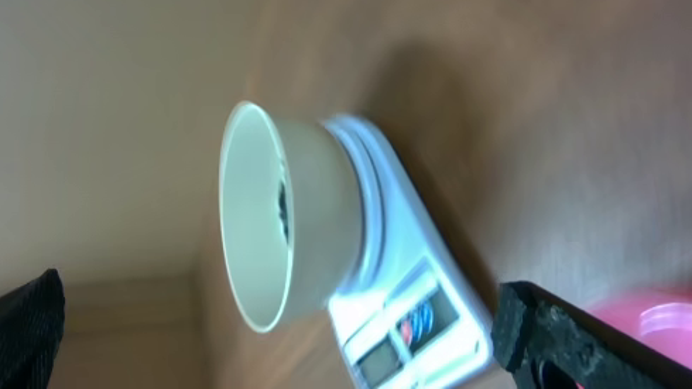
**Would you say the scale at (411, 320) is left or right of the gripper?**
right

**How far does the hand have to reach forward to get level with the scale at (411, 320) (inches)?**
5.9 inches

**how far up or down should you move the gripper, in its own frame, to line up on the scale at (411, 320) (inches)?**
6.5 inches down

